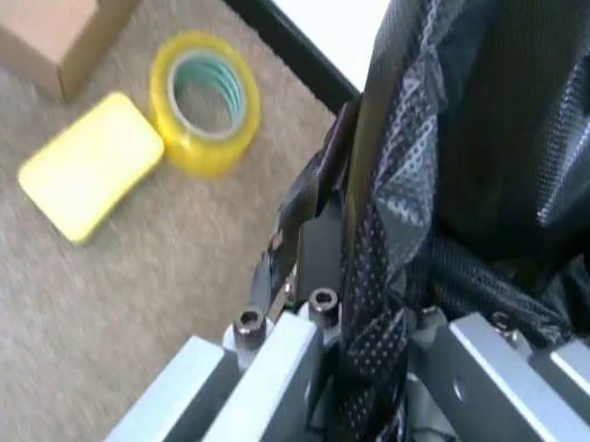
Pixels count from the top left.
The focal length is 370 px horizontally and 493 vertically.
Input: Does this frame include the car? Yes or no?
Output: no
Input: Depth reading at the spot at pixel x=381, y=240? Use a full sentence.
Output: From the lens, the spot at pixel x=381, y=240 is about 3.3 inches away.
Input: Work out how far the yellow sponge is from the camera's viewpoint. Use a full sentence.
Output: The yellow sponge has a depth from the camera of 13.9 inches.
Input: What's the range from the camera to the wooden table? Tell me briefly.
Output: No wooden table in view, so I can't say.
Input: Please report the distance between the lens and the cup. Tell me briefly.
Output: I can't find the cup in this picture.
